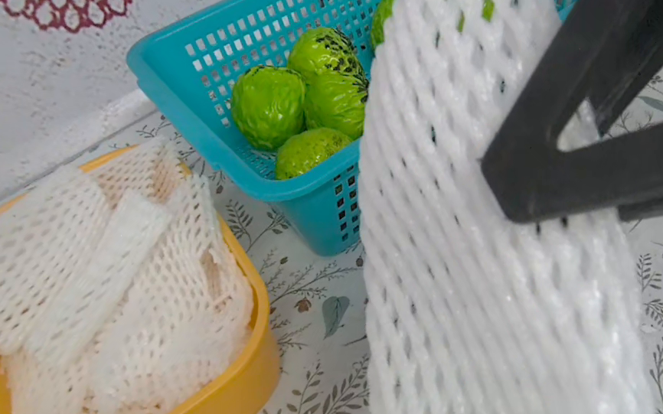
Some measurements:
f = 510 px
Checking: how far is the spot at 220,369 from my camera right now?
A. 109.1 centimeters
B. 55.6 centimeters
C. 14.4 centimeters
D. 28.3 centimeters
D
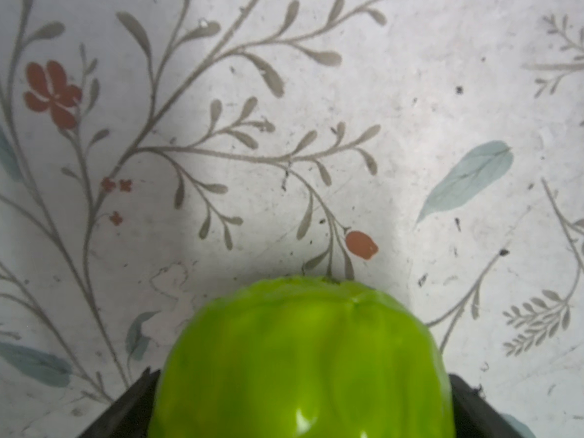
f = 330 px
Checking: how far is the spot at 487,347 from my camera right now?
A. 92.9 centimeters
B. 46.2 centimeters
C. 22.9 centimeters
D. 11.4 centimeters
D
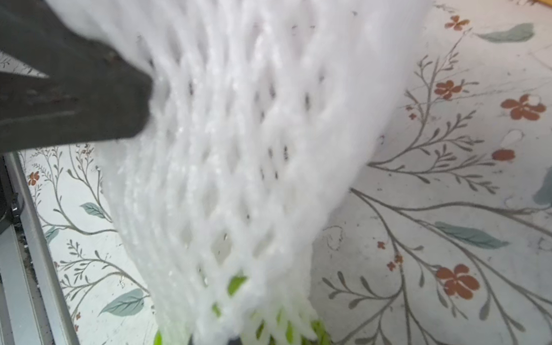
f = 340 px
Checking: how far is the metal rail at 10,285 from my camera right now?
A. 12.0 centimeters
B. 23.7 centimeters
B
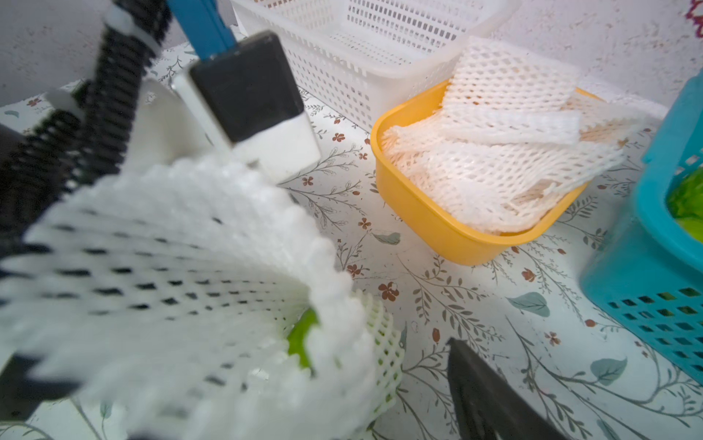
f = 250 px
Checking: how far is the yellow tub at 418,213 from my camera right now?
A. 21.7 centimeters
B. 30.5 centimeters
A
